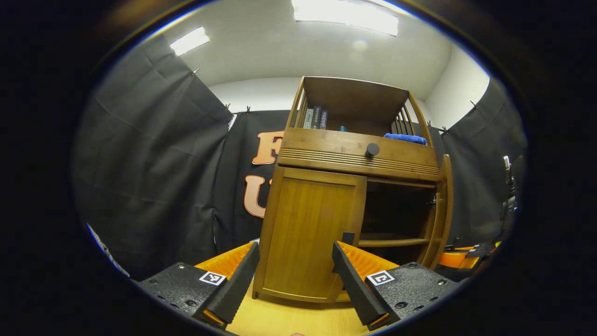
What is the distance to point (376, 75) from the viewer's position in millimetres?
1511

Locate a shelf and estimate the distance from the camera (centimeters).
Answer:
(392, 242), 34.2 centimeters

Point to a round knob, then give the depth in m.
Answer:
(372, 150), 0.370 m

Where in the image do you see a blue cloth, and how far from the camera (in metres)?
(405, 138), 0.416 metres

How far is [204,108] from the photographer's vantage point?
855 mm

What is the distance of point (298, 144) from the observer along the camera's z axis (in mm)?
457

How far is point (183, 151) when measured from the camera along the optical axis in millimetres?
743

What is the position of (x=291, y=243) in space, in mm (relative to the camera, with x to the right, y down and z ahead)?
(-15, 228, 370)

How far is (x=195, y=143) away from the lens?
33.09 inches

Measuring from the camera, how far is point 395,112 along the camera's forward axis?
0.675 m

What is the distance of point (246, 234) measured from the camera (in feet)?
2.996

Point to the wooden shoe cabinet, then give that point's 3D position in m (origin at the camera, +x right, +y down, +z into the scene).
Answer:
(322, 223), at (0.067, 0.162, 0.376)

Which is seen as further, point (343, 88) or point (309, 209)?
point (343, 88)

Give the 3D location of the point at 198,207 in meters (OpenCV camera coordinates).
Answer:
(-0.679, 0.285, 0.839)

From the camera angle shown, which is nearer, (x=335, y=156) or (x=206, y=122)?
(x=335, y=156)

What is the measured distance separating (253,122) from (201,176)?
65.9 centimetres

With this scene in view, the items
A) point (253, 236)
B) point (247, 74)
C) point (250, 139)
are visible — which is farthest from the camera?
point (247, 74)

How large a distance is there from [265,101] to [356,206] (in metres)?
2.121

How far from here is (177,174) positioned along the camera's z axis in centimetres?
69.5

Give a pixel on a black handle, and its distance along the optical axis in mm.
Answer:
[347, 237], 321 mm

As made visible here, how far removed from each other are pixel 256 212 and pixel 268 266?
575 millimetres

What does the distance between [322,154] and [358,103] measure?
0.541 meters
